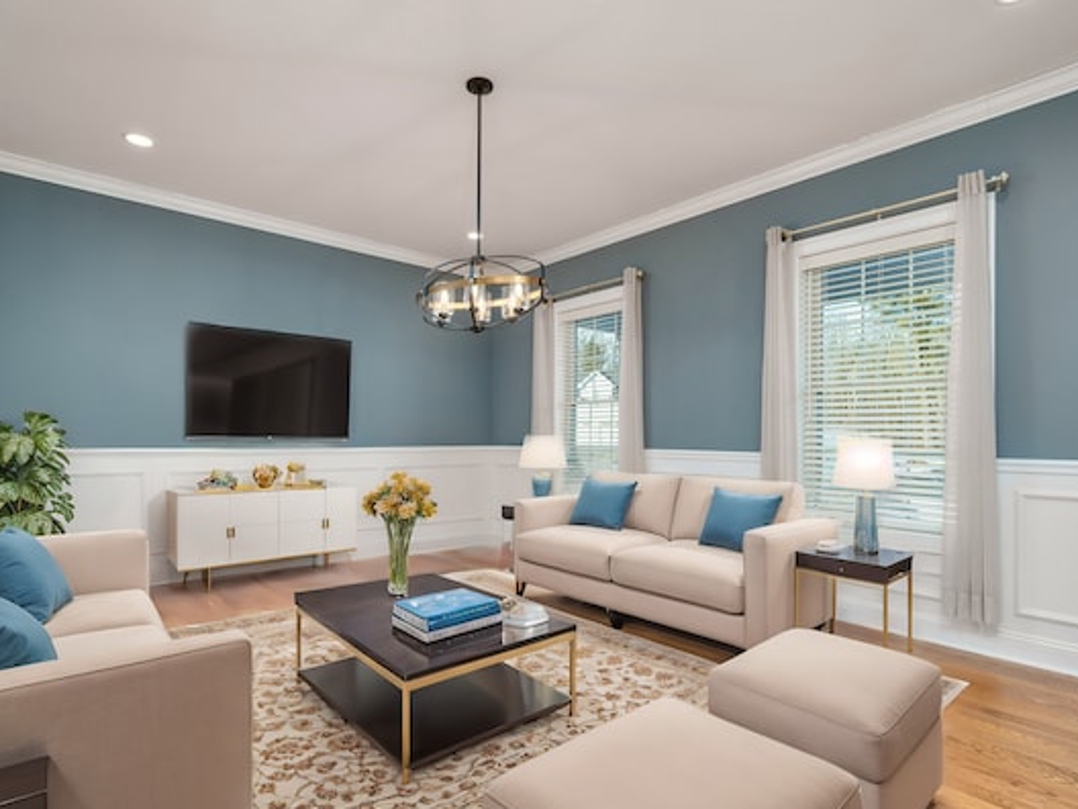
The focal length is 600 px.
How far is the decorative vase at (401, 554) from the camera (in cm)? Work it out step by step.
Edge pixels: (400, 519), (400, 597)
Physical size ≈ 35.4 cm
Size in the image = 597 − 519 = 78 px
Depth = focal length × physical size / size in the image = 600 × 35.4 / 78 = 272.3 cm
